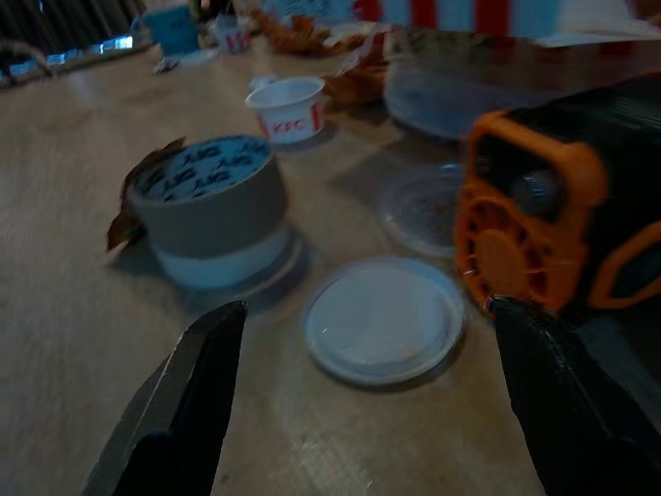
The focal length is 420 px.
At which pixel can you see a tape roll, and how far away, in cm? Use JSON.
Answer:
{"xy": [207, 211], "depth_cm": 19.8}

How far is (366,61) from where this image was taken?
40.9 cm

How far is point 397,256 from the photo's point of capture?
0.692ft

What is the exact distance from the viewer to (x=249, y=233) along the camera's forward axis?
0.215 m

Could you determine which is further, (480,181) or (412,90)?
(412,90)

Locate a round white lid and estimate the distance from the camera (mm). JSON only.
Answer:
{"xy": [383, 321], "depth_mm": 175}

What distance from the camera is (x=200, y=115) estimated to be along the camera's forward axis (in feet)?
1.553

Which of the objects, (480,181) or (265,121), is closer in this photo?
(480,181)

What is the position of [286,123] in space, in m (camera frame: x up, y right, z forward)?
(0.103, -0.035, 0.357)

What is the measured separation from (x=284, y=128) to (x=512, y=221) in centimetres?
25.5

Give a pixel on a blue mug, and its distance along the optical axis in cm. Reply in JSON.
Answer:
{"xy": [169, 29], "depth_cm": 76.2}

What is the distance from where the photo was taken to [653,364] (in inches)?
5.92

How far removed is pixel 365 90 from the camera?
38.6 cm

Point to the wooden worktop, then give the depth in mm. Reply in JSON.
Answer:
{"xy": [93, 165], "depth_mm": 408}

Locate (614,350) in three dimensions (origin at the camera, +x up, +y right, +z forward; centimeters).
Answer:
(-4.1, 10.9, 15.7)

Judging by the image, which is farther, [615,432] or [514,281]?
[514,281]

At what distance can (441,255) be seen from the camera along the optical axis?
0.681 ft

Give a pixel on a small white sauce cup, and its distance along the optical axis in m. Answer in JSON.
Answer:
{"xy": [286, 109], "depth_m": 0.350}

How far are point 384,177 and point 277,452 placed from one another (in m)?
0.189

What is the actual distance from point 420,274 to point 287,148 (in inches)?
7.97

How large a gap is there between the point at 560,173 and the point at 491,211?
0.123 ft

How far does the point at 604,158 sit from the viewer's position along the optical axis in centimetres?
11.7

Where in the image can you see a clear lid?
[425, 207]
